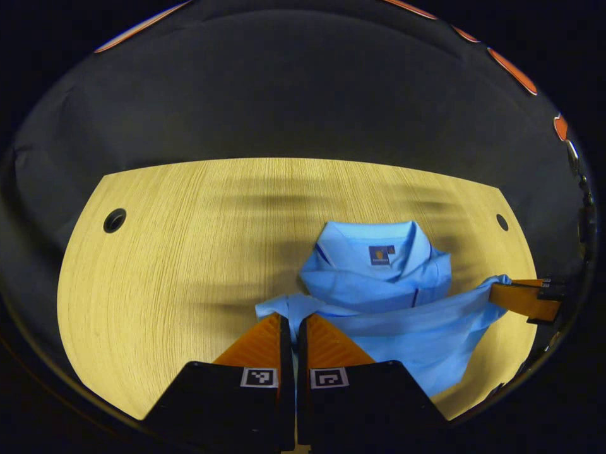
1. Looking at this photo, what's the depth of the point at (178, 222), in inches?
approx. 9.9 in
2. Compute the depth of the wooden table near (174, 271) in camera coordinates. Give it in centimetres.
approx. 21.5 cm
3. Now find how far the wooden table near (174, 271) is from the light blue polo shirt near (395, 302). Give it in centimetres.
approx. 27.5 cm
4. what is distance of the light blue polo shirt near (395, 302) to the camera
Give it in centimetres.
approx. 20.2 cm
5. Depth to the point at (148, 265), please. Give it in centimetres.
approx. 21.4 cm
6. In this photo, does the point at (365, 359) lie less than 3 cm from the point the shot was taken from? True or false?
false
